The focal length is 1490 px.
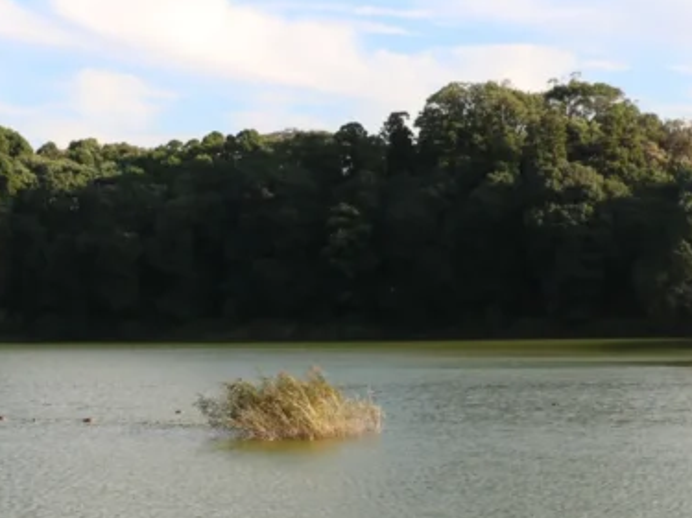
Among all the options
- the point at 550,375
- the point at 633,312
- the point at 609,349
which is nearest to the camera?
the point at 550,375

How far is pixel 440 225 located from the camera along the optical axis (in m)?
76.6

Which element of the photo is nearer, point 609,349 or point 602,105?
point 609,349

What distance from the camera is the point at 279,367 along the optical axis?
46.3 meters

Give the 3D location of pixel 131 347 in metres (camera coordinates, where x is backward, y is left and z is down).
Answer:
(-66.04, 9.49, 3.96)

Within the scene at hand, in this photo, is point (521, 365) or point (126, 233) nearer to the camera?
point (521, 365)

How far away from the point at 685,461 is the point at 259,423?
6.61m

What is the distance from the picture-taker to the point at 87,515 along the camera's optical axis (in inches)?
665

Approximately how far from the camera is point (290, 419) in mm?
24538

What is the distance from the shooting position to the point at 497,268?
77424 mm

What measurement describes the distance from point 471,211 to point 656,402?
143 feet

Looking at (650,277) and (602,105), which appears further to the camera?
(602,105)

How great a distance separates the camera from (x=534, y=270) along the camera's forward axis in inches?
2996

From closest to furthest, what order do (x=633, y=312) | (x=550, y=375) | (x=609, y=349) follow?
(x=550, y=375)
(x=609, y=349)
(x=633, y=312)

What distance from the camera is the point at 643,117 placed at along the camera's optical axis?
3251 inches

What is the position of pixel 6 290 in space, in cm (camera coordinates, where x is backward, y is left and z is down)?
(-7715, 1778, 168)

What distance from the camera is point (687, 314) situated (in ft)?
239

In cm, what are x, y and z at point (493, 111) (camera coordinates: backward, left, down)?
(-7934, -754, -767)

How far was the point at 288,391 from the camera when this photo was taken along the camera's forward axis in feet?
80.9

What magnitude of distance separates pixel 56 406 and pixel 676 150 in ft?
189

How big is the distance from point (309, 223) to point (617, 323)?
16.2 metres

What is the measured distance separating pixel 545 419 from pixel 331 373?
15013mm

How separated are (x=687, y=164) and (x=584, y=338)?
34.6ft
